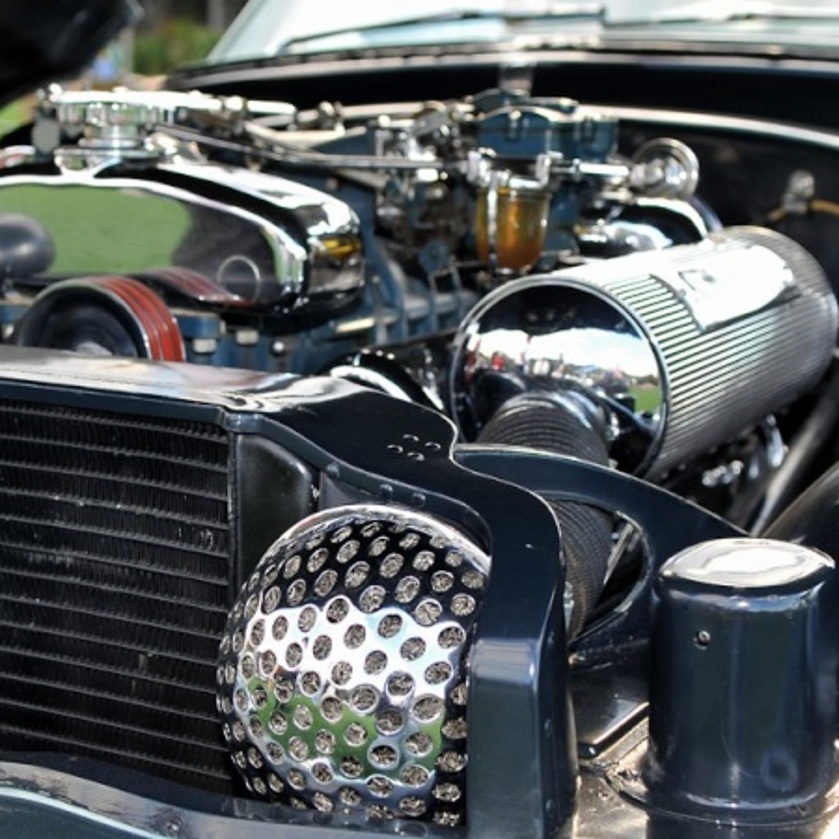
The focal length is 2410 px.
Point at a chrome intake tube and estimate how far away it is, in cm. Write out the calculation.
Location: (655, 343)
Opposite edges: (450, 373), (834, 317)
Size in the image = √((834 − 450)² + (373 − 317)²) = 388 px
Physical size ≈ 25.0 cm
Depth = focal length × physical size ÷ size in the image = 2410 × 25.0 ÷ 388 = 155.3 cm
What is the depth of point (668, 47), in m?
2.129
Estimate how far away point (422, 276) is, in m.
1.864
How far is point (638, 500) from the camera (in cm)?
135.6
